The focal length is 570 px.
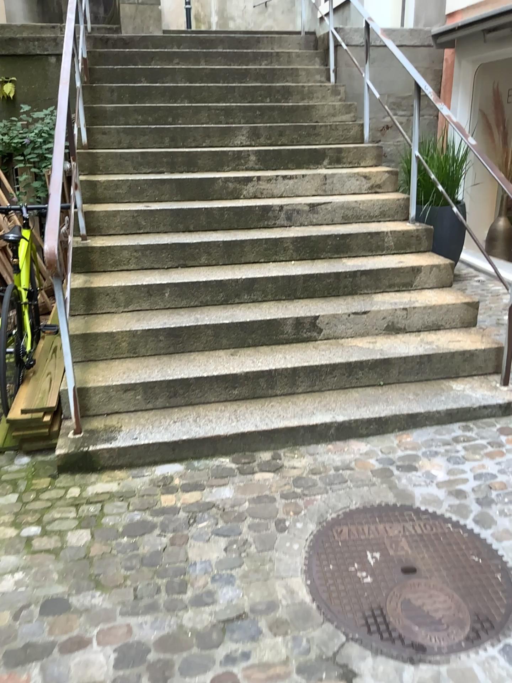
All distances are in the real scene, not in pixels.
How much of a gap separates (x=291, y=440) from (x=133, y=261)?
1544mm

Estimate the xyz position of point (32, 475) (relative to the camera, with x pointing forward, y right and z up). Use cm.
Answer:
(253, -99, -63)

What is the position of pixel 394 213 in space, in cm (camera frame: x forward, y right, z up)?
(412, 102, 88)

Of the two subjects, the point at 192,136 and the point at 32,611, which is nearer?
the point at 32,611

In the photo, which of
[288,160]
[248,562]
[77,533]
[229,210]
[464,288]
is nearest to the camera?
[248,562]

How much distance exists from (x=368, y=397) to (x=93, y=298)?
165 cm

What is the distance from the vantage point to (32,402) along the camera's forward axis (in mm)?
2715

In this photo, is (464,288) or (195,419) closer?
(195,419)

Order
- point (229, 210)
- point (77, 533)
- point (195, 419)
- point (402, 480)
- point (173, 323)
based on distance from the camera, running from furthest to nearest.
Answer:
point (229, 210)
point (173, 323)
point (195, 419)
point (402, 480)
point (77, 533)

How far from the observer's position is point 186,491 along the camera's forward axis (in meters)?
2.43

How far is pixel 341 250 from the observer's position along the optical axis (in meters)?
3.76

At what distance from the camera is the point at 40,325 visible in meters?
3.18

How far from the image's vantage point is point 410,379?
10.1 feet

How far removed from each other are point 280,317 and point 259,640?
189 centimetres

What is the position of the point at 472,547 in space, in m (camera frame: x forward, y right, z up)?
(2.09, 0.80, -0.78)

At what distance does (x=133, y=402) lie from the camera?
2.83 meters

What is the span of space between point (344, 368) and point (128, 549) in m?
1.53

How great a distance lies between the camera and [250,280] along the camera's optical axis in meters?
3.52

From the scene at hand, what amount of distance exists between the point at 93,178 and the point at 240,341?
1.76 m

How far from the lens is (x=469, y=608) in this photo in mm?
1855

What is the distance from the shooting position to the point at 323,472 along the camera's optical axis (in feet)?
8.40

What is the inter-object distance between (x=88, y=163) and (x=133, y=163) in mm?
325

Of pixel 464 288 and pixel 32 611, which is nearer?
pixel 32 611
